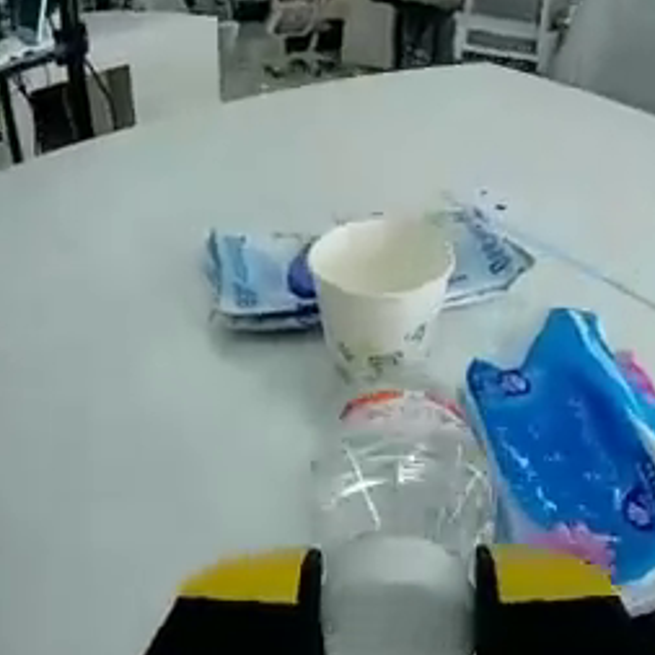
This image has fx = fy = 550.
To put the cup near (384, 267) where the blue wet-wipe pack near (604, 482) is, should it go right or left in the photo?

right

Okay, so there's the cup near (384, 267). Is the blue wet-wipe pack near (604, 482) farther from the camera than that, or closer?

closer

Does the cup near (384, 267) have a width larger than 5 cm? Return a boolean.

true

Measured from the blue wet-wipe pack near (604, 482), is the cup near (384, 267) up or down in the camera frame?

up

